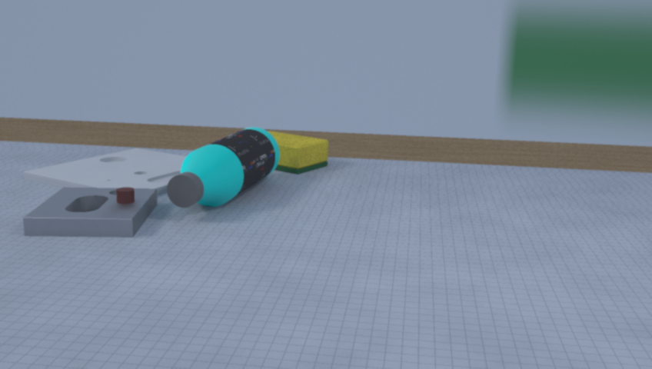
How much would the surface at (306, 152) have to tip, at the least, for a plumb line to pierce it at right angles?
90°.
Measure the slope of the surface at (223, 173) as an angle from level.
69°.
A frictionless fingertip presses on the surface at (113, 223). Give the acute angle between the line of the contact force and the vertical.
89°.
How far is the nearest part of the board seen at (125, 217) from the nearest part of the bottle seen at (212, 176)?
0.9 inches.
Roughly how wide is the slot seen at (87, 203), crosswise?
1.2 inches.
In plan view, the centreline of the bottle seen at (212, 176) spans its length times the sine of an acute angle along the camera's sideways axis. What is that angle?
15°.
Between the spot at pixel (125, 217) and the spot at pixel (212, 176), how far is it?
3.7 inches.
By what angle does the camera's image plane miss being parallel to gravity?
14°.
